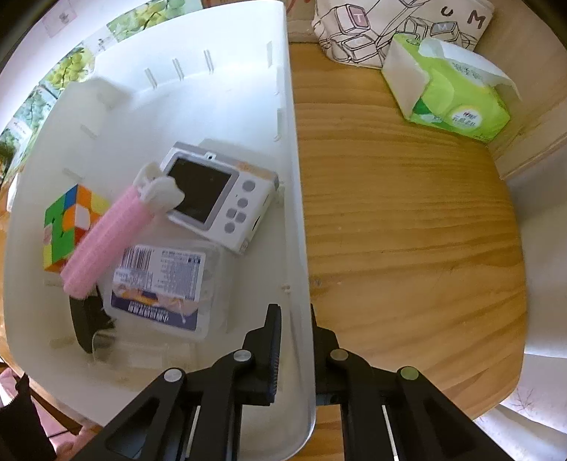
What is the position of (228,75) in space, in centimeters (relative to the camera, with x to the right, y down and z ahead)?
(-6.3, -17.9, 21.2)

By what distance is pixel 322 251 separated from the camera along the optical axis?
0.170m

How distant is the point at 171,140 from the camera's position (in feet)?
0.628

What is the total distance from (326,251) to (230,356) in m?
0.115

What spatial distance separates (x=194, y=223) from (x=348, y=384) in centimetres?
12.8

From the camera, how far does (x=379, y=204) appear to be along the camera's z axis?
178 mm

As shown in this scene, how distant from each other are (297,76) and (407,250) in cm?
22.3

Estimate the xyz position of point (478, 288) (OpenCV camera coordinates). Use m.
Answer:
(0.192, 0.052, 0.157)

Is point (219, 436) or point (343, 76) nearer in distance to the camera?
point (219, 436)

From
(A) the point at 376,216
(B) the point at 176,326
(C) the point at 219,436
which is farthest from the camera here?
(A) the point at 376,216

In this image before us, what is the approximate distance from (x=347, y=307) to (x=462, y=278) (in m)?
0.119

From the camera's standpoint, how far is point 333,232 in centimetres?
17.3

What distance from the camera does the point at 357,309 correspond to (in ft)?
0.516

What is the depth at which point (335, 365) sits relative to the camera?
6.9 centimetres

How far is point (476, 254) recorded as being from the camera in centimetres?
16.6

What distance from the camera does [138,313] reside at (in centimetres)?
12.8

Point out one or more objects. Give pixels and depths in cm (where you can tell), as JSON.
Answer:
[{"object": "white plastic bin", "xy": [287, 101]}, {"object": "clear labelled box", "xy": [162, 286]}, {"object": "wooden table", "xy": [398, 231], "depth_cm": 17.2}, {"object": "green tissue pack", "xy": [450, 90]}, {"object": "colour cube", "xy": [66, 227]}, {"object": "pink roller", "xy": [102, 238]}]

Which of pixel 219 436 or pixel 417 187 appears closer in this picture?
pixel 219 436
